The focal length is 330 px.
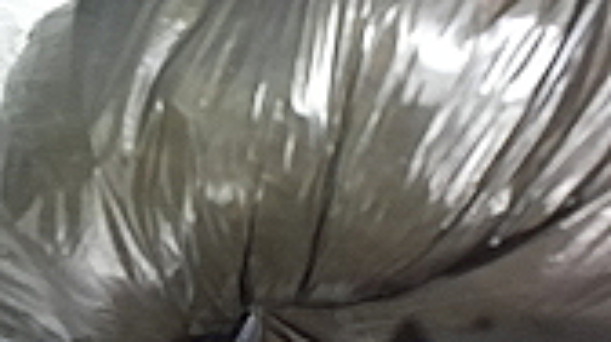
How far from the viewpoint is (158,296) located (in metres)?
0.144

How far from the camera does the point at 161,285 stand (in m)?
0.144

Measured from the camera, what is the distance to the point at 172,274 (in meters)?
0.143

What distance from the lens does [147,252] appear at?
5.49 inches

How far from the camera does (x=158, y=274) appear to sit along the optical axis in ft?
0.467

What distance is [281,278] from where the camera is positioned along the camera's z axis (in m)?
0.137

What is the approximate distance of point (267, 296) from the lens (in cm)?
13.9

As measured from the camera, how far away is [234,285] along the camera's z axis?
151mm

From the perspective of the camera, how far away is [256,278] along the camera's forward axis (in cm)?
14.4

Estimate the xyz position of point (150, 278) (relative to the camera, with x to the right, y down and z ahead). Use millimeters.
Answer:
(-67, 46, 142)
